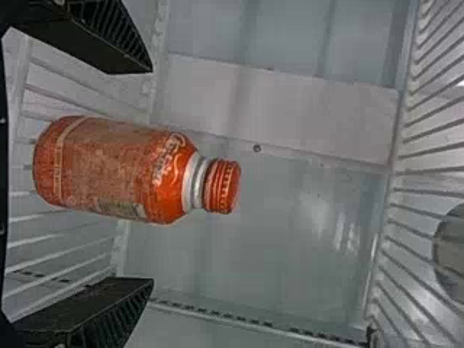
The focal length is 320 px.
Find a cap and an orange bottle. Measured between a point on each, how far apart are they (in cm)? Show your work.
Cap: pixel (221, 187), depth: about 20.2 cm
Orange bottle: pixel (126, 170), depth: about 19.0 cm
Gap in the image plane: about 5.6 cm
Depth gap = 20.2 - 19.0 = 1.2 cm
Straight-line distance = sqrt(gap in the image plane^2 + depth gap^2) = sqrt(5.6^2 + 1.2^2) = 5.7 cm
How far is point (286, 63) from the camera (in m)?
0.37
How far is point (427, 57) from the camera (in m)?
0.33
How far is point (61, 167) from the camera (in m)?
0.19
